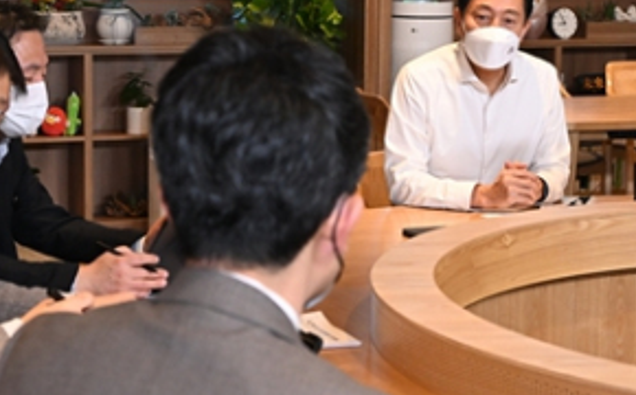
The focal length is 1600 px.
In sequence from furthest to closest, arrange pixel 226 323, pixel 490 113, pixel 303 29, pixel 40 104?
pixel 303 29
pixel 490 113
pixel 40 104
pixel 226 323

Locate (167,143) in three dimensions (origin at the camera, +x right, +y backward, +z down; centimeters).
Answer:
(-15, -158, -5)

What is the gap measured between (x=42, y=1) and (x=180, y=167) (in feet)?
21.2

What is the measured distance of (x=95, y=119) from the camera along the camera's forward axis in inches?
327

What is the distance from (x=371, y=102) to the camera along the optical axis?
23.0ft

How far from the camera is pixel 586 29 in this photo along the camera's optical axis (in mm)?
8997

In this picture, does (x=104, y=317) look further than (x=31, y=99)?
No

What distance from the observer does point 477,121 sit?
491 cm

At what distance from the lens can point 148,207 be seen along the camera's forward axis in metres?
8.23

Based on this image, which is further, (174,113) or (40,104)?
(40,104)

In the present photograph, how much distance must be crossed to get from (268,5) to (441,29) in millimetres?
939

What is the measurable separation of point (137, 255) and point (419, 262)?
0.57 meters

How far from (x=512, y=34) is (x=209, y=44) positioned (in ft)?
11.0

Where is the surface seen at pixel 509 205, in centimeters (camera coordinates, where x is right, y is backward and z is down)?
(53, -443, 2)

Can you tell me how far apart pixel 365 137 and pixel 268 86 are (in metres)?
0.14

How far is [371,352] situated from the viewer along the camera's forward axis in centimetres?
301

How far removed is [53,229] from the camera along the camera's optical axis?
426 cm

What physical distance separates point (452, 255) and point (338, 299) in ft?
0.85

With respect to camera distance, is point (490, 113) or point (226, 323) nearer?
point (226, 323)

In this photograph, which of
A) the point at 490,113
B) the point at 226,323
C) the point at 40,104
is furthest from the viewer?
the point at 490,113

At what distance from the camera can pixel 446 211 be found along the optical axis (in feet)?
14.8

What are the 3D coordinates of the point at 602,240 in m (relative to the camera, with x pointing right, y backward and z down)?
(0.67, -3.79, 0.10)

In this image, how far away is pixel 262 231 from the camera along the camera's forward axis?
158cm
